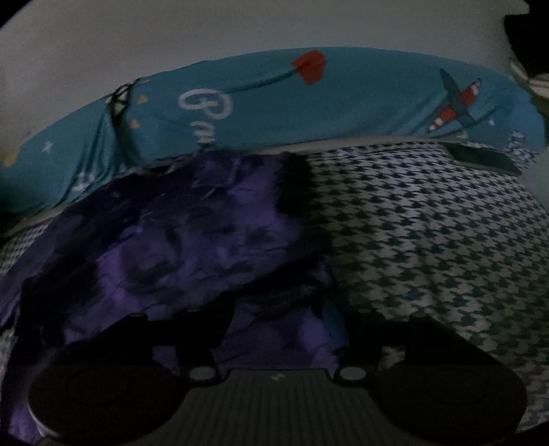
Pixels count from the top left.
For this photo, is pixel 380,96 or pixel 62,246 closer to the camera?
Pixel 62,246.
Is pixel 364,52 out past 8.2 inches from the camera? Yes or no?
Yes.
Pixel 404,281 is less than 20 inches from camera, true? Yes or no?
Yes.
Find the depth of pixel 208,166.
13.7 inches.
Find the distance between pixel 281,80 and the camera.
13.4 inches.
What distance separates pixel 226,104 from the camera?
13.9 inches.
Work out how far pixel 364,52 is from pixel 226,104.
9.9 inches.
